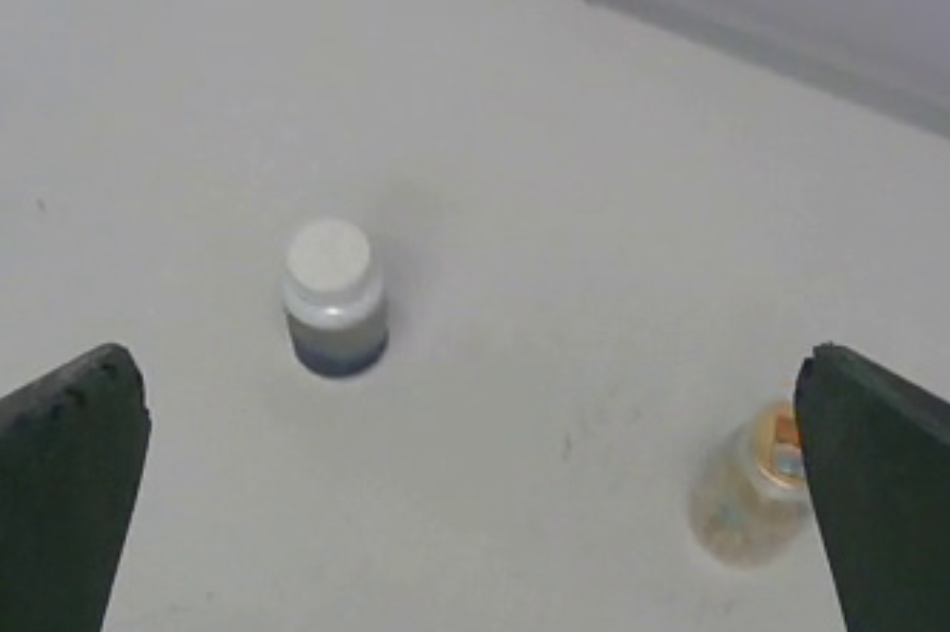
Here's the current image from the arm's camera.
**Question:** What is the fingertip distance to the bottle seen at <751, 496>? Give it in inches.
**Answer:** Around 14.2in, I'd say.

